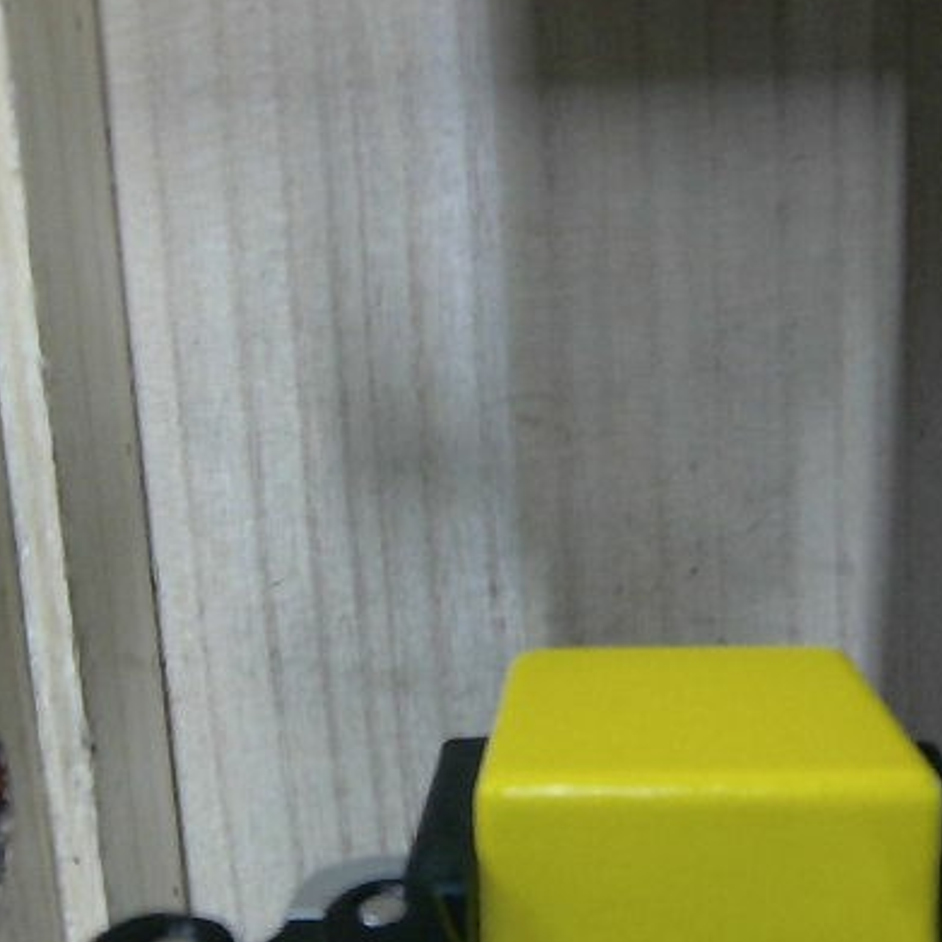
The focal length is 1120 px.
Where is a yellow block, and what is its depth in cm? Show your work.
Location: (709, 825)
Endpoints: (478, 833), (938, 833)
Size in pixels = 938 − 478 = 460 px
True size ≈ 4.9 cm
Distance from the camera = focal length × true size ÷ size in pixels = 1120 × 4.9 ÷ 460 = 11.9 cm
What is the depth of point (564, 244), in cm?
22.6
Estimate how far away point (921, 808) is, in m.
0.118
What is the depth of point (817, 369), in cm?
23.2
